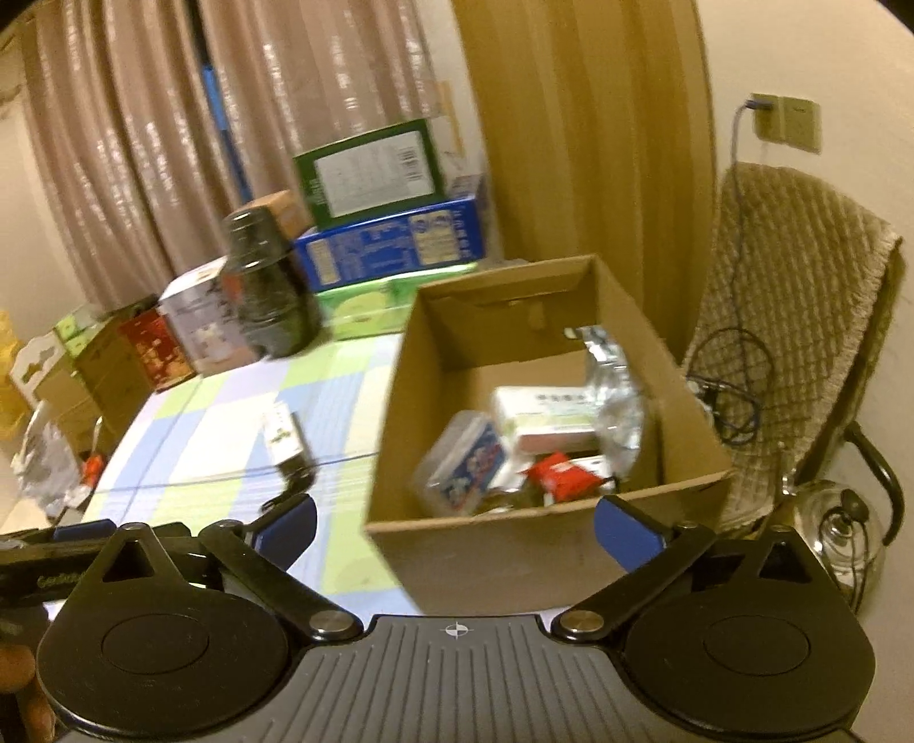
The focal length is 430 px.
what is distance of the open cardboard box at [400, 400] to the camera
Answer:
33.9cm.
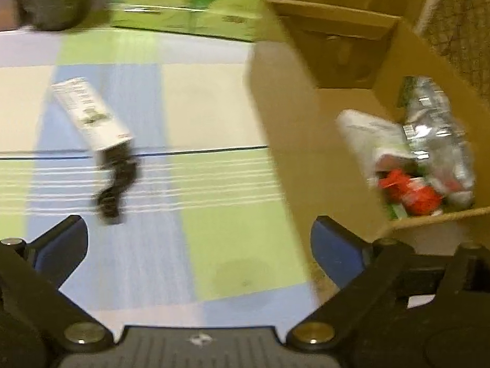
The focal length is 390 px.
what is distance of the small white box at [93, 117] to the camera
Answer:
39.6cm.
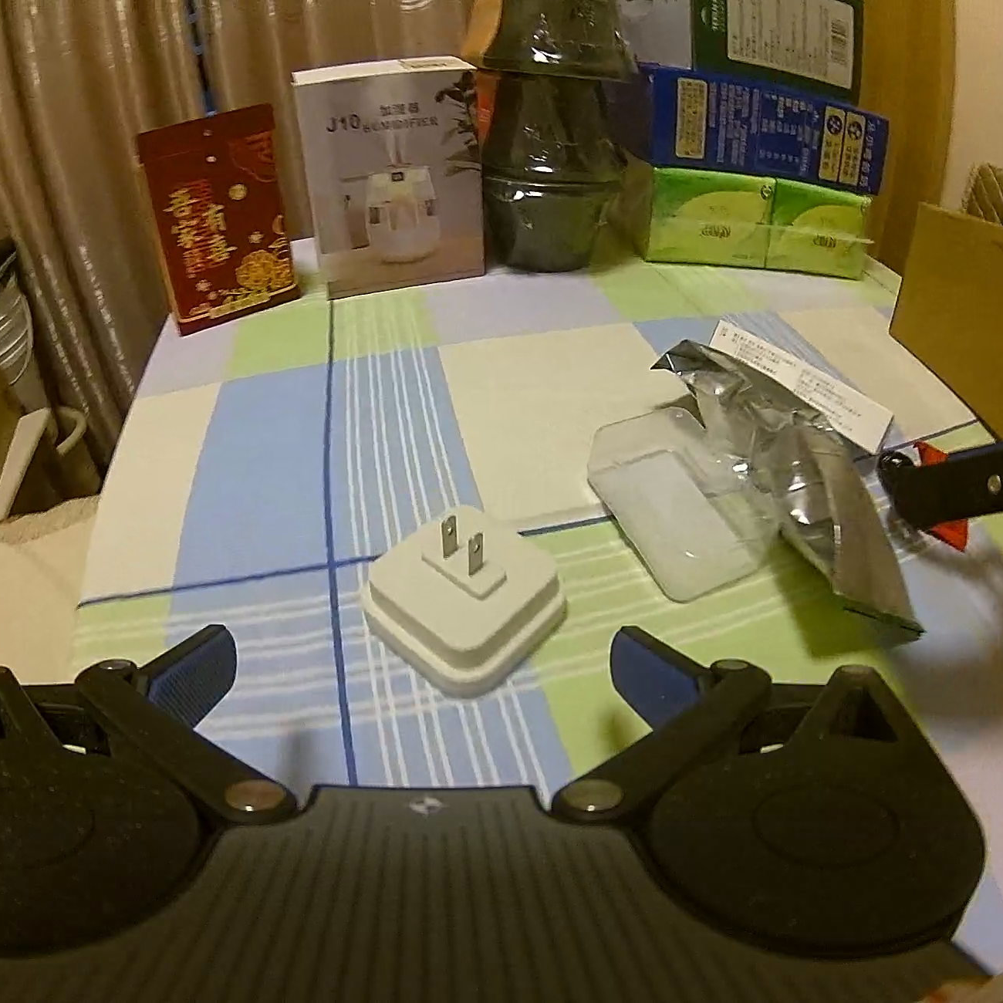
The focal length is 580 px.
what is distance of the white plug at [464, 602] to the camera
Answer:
19.1cm.
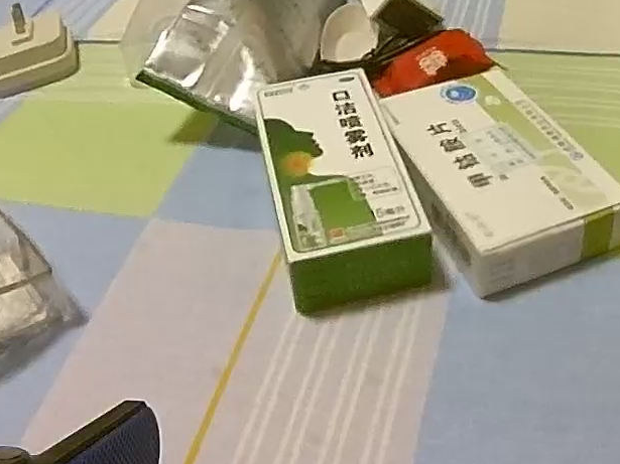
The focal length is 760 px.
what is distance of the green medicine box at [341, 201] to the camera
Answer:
28.7cm.
